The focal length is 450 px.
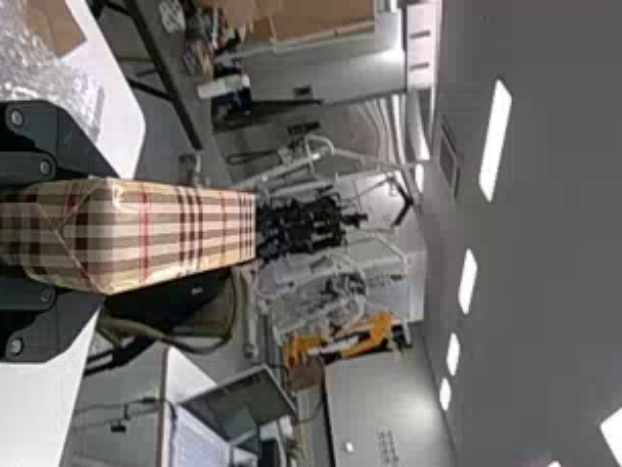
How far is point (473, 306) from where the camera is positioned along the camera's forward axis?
5.906 m

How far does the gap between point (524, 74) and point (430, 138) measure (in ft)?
8.809

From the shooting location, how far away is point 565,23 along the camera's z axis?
104.91 inches

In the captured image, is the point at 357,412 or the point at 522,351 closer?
the point at 522,351

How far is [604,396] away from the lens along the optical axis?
10.037 ft

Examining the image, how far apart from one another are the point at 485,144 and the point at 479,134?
220 millimetres

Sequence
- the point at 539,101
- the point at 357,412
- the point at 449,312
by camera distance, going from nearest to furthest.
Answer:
the point at 539,101 < the point at 449,312 < the point at 357,412

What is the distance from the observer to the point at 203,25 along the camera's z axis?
1586mm

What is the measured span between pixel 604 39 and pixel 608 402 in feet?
7.531

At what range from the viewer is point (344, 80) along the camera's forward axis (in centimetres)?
568.4

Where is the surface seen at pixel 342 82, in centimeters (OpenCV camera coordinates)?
(40.3, -193.3, 567.9)

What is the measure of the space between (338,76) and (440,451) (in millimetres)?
7966

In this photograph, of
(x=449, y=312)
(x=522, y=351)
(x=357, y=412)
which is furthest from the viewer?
(x=357, y=412)

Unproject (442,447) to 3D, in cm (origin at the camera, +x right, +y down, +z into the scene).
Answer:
(278.7, 452.8, 949.0)

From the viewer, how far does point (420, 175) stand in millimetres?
7281

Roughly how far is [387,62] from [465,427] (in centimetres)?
625.4

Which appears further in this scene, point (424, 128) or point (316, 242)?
point (424, 128)

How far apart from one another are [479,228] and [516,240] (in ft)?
3.154

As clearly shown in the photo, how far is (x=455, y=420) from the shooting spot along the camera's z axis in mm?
8638

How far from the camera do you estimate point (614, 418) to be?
9.113ft

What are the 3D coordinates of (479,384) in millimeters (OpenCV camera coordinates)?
(2385, 2130, 6357)

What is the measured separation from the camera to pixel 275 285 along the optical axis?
17.371 ft

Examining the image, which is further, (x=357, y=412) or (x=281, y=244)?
(x=357, y=412)
